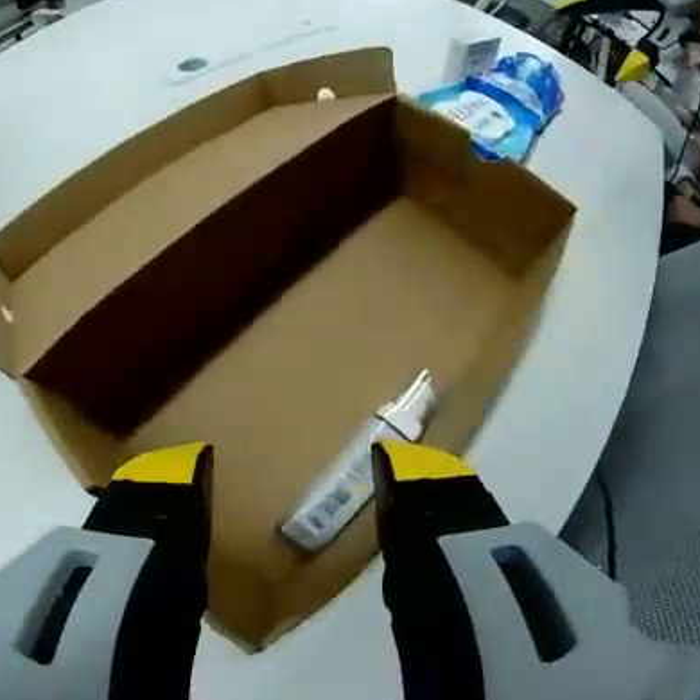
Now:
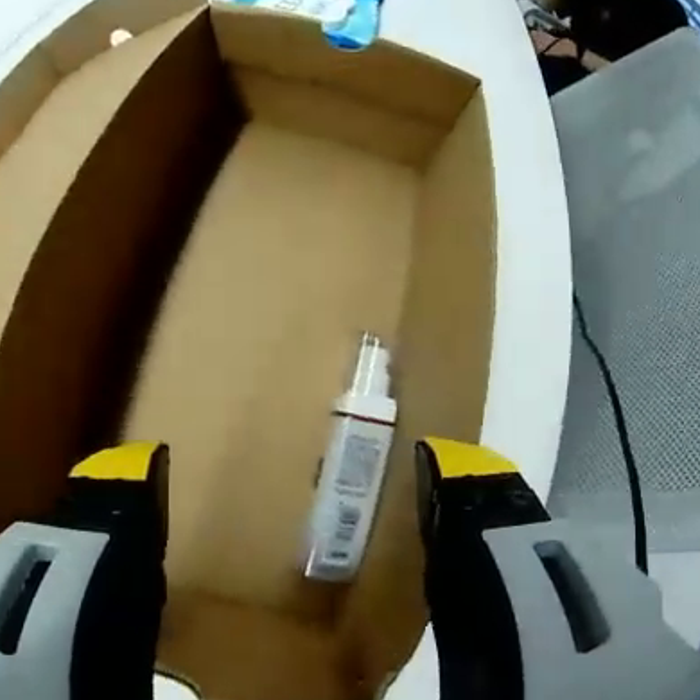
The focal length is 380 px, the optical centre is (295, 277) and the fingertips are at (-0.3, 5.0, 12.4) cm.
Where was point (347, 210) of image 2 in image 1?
[447, 289]
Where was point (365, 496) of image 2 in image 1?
[360, 483]
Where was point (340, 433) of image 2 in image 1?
[371, 431]
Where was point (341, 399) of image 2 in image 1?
[385, 407]
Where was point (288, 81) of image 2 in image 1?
[438, 173]
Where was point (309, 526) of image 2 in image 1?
[308, 494]
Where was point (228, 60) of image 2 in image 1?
[400, 142]
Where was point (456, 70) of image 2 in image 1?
[561, 197]
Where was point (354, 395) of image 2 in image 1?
[395, 409]
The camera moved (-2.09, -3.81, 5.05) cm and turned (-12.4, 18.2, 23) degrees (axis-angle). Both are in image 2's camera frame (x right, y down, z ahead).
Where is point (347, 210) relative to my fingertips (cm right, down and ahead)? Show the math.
Same point in image 1: (447, 289)
Lens distortion: too large to triangulate
Estimated depth ≈ 22.3 cm
Right of the camera = (x - centre x) * depth / focal length = (347 - 295) * 22.3 / 380 = 3.1 cm
Down from the camera = (y - centre y) * depth / focal length = (210 - 277) * 22.3 / 380 = -3.9 cm
Offset = (right, down, depth) - fingertips = (3.1, -3.9, 22.3) - (-0.3, 5.0, 12.4) = (3.4, -8.9, 9.9) cm
If I closed now, would that point be between the fingertips? no
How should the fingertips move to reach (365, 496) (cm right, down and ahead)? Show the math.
Same point in image 1: (360, 483)
Lens distortion: significant, but it mostly cancels in the depth
Corrected for the turn = (360, 483) rotated by (12.4, -18.2, -23) degrees = (293, 370)
Parallax in y = 370 - 496 = -126 px
Pixels from centre = 370 - 277 = 93 px
Depth = (focal length * move down - pixels from centre * move ahead) / parallax = (380 * (-3.81) - 93 * 5.05) / (-126) = (-1447.8 - 469.65) / (-126) = -1917.45 / (-126) = 15.2 cm
Right of the camera ≈ 3.2 cm
Down from the camera ≈ 10.1 cm
Offset = (right, down, depth) - fingertips = (3.2, 10.1, 15.2) - (-0.3, 5.0, 12.4) = (3.5, 5.1, 2.8) cm
If I closed now, would that point be between the fingertips? no
